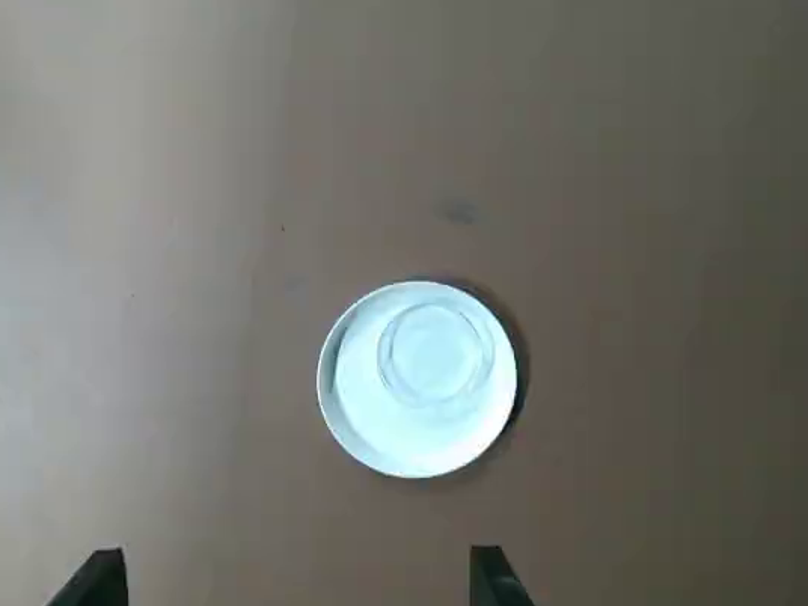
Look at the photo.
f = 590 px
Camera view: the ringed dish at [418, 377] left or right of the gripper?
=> Should be right.
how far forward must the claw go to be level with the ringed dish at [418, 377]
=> About 400 millimeters along the axis.
